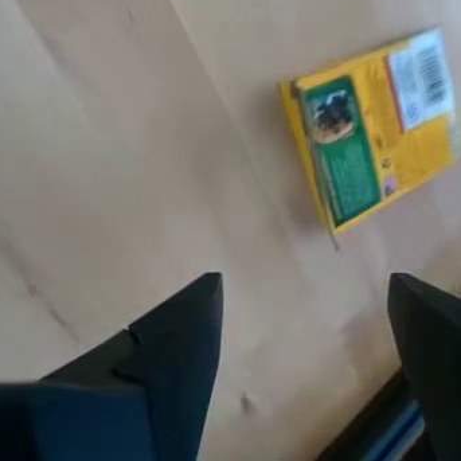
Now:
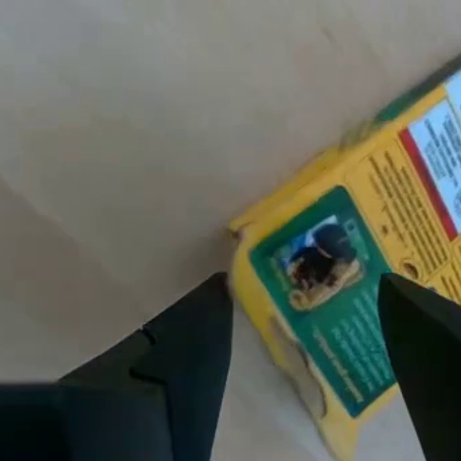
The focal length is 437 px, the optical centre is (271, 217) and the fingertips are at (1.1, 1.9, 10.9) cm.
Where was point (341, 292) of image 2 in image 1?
[340, 140]
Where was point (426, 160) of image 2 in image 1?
[394, 79]
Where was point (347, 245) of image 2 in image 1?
[347, 112]
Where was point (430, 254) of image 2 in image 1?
[390, 137]
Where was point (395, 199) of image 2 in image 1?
[375, 95]
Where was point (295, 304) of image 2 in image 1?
[315, 136]
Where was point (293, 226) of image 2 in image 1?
[321, 88]
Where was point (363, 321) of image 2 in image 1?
[348, 165]
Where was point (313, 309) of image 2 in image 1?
[324, 144]
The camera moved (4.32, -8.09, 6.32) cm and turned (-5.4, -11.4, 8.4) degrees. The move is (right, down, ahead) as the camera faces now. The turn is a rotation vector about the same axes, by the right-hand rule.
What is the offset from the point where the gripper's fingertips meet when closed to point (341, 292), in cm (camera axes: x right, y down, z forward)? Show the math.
Match in image 1: (340, 140)
Lens distortion: small
With the camera's turn undone = (340, 140) rotated by (5.4, 11.4, -8.4) degrees = (419, 75)
Shift in y = 75 - 292 = -217 px
Pixels from centre = 75 - 217 = -142 px
Depth = (focal length * move down - pixels from centre * move ahead) / shift = (437 * (-8.09) - (-142) * 6.32) / (-217) = (-3535.33 - (-897.44)) / (-217) = -2637.89 / (-217) = 12.2 cm
Right of the camera = (x - centre x) * depth / focal length = (341 - 271) * 12.2 / 437 = 2.0 cm
Down from the camera = (y - centre y) * depth / focal length = (292 - 217) * 12.2 / 437 = 2.1 cm
From the fingertips = (right, down, depth) - fingertips = (2.0, 2.1, 12.2) - (1.1, 1.9, 10.9) = (0.9, 0.2, 1.3) cm
Between the fingers? maybe
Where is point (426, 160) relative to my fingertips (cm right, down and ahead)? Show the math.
Match in image 1: (394, 79)
Lens distortion: small
With the camera's turn undone = (394, 79) rotated by (5.4, 11.4, -8.4) degrees = (473, -6)
Shift in y = -6 - 160 = -166 px
Pixels from centre = -6 - 217 = -223 px
Depth = (focal length * move down - pixels from centre * move ahead) / shift = (437 * (-8.09) - (-223) * 6.32) / (-166) = (-3535.33 - (-1409.36)) / (-166) = -2125.97 / (-166) = 12.8 cm
Right of the camera = (x - centre x) * depth / focal length = (426 - 271) * 12.8 / 437 = 4.5 cm
Down from the camera = (y - centre y) * depth / focal length = (160 - 217) * 12.8 / 437 = -1.7 cm
From the fingertips = (right, down, depth) - fingertips = (4.5, -1.7, 12.8) - (1.1, 1.9, 10.9) = (3.4, -3.6, 1.9) cm
Between the fingers? no
